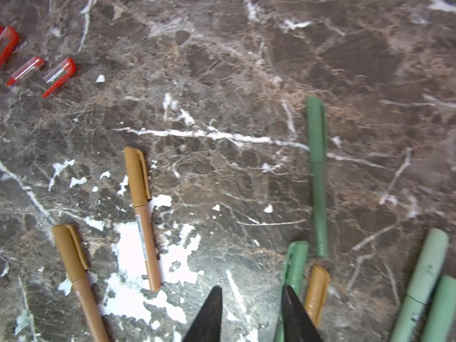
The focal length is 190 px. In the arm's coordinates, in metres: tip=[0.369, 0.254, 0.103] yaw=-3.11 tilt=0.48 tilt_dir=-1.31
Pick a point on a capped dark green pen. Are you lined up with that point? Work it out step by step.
Capped dark green pen: pixel (295, 264)
Where the gripper would land: (260, 226)
Error right in the picture ~ 0.032 m
Error up in the picture ~ -0.028 m
Picture right, in the arm's axes = (cos(yaw), sin(yaw)) = (cos(-3.11), sin(-3.11)) = (-1.000, -0.032)
Picture up, in the arm's axes = (-sin(yaw), cos(yaw)) = (0.032, -1.000)
Move = error right * picture right + error up * picture up = 0.032 * (-1.000, -0.032) + (-0.028) * (0.032, -1.000) = (-0.033, 0.027) m
Target = tip + move = (0.369, 0.254) + (-0.033, 0.027) = (0.336, 0.281) m
Length of the move = sqrt((-0.033)**2 + 0.027**2) = 0.043 m
Lined up (within 0.02 m)? 0.043 >= 0.02, so no
